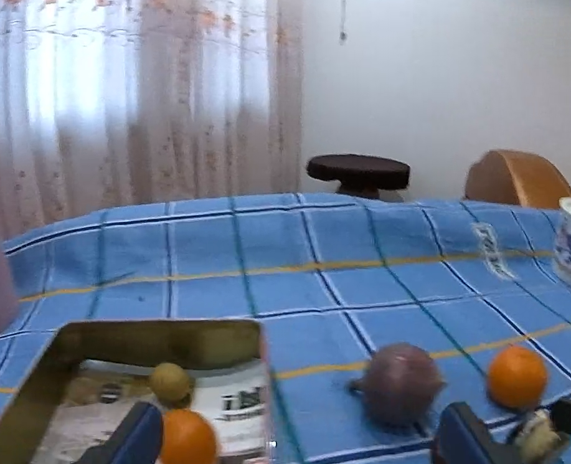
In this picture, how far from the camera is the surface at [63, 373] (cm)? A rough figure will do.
Roughly 22 centimeters.
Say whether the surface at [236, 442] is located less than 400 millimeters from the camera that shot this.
Yes.
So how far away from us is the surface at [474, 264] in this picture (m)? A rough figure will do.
Roughly 0.43 meters.
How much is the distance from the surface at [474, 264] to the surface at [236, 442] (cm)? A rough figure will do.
Roughly 36 centimeters.
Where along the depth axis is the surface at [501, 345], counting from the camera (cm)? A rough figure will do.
Roughly 28 centimeters.
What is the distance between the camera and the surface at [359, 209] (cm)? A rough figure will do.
Roughly 45 centimeters.
